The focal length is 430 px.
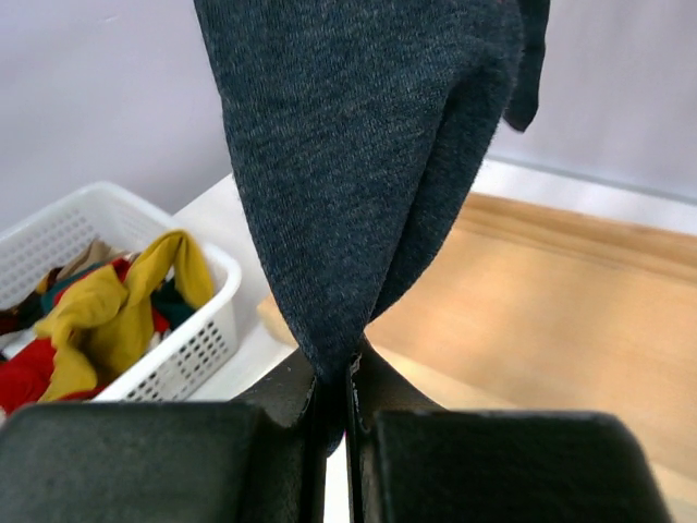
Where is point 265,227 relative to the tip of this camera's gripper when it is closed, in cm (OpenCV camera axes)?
(-1.3, -2.8, -6.2)

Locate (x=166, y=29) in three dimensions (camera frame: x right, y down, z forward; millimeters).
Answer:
(-275, -355, 638)

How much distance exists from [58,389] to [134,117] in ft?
1.440

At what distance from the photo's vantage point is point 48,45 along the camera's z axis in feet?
1.774

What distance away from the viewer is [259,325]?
1.545ft

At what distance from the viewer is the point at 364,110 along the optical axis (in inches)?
3.46

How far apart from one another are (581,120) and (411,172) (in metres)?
0.528

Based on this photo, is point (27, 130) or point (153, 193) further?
point (153, 193)

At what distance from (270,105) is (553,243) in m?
0.429

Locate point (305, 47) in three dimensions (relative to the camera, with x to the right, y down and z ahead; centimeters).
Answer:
(-0.9, -4.4, 8.5)

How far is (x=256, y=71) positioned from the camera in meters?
0.085

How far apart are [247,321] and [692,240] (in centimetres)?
43.9

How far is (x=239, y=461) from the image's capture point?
0.105ft

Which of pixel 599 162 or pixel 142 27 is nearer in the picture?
pixel 599 162

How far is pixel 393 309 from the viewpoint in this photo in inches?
17.53

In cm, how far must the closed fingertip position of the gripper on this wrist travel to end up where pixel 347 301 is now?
5.8

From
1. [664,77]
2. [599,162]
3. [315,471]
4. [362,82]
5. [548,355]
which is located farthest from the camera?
[599,162]

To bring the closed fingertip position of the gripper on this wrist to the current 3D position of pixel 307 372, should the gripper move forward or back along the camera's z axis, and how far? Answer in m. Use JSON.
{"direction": "back", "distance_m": 0.053}

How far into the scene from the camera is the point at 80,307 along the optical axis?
1.071 feet

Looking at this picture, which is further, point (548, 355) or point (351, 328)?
point (548, 355)

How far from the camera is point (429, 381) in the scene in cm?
32.9

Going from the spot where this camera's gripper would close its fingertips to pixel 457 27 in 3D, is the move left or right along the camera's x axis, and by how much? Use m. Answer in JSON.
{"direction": "right", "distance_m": 0.027}

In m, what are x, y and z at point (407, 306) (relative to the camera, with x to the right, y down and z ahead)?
(0.062, 0.043, 0.444)

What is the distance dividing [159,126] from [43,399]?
0.458 metres

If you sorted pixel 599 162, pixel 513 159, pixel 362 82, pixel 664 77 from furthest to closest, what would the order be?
pixel 513 159 → pixel 599 162 → pixel 664 77 → pixel 362 82

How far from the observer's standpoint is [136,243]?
57.4 centimetres

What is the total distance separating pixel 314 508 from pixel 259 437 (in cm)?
3.7
